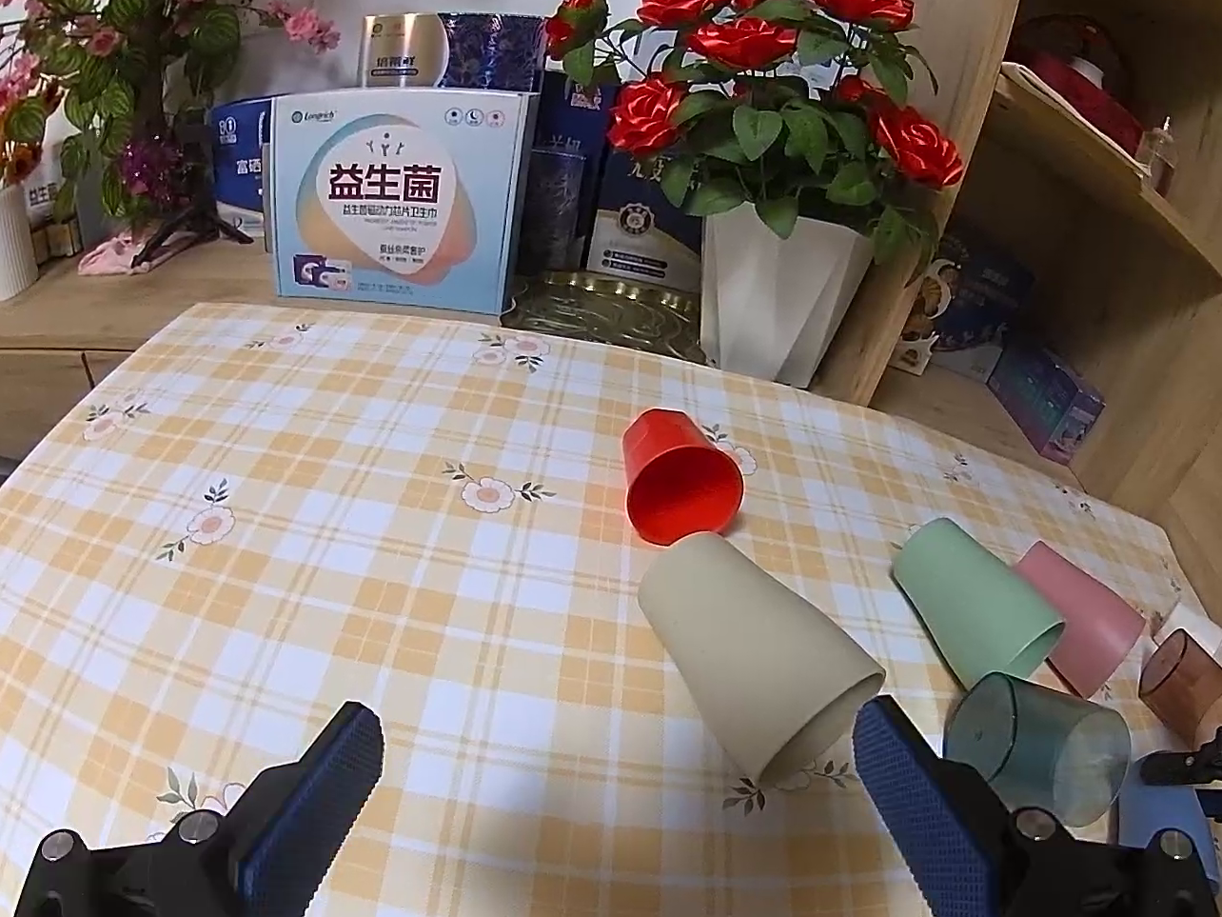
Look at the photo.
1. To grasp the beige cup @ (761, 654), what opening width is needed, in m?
0.061
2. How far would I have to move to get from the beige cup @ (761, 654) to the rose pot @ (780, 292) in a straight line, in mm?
364
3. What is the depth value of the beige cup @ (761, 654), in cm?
21.7
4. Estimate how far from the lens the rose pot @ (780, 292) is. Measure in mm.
462
